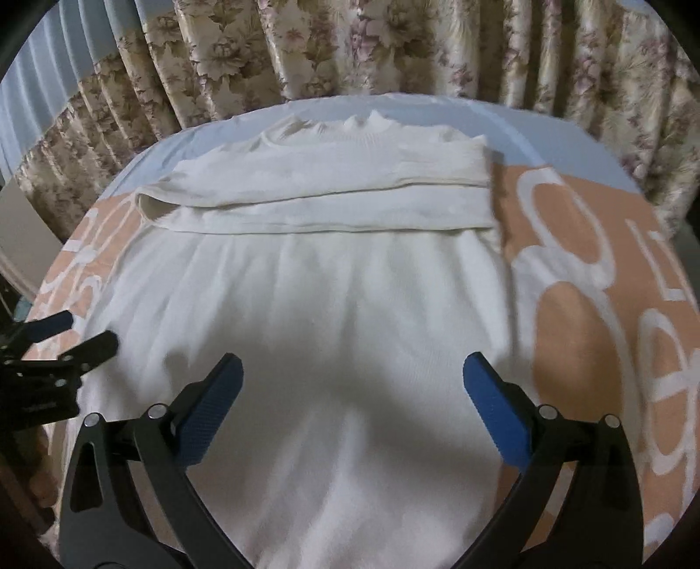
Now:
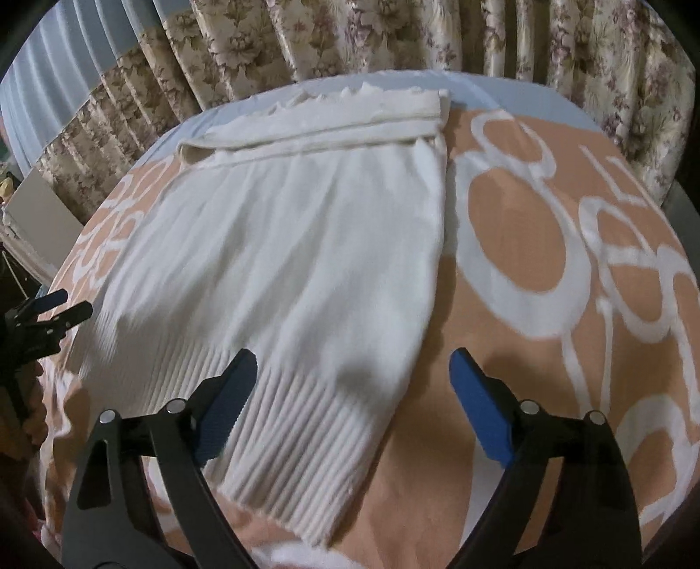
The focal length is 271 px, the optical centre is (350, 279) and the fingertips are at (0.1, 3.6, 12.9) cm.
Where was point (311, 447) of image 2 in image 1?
out of view
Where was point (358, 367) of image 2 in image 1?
out of view
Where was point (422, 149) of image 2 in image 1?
[471, 244]
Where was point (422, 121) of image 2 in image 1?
[465, 192]
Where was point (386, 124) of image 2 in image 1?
[413, 190]
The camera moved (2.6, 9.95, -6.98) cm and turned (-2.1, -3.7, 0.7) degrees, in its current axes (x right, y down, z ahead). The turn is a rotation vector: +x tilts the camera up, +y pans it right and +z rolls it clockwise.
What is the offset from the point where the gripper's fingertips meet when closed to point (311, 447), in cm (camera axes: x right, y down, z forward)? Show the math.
Same point in image 1: out of view, so can't triangulate
Estimated depth ≈ 11.9 cm
Right of the camera ≈ -2.0 cm
Down from the camera ≈ 8.6 cm
From the fingertips = (right, down, depth) − fingertips = (-2.0, 8.6, 11.9) − (0.1, 3.6, 12.9) = (-2.1, 5.0, -1.0) cm
Would the fingertips close on that exact spot? no
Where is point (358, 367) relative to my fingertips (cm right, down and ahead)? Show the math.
Same point in image 1: out of view, so can't triangulate
Estimated depth ≈ 14.1 cm
Right of the camera = (x − centre x) × depth / focal length = (358 − 350) × 14.1 / 271 = 0.4 cm
Down from the camera = (y − centre y) × depth / focal length = (367 − 279) × 14.1 / 271 = 4.6 cm
From the fingertips = (right, down, depth) − fingertips = (0.4, 4.6, 14.1) − (0.1, 3.6, 12.9) = (0.3, 1.0, 1.2) cm
Would the fingertips close on that exact spot? maybe
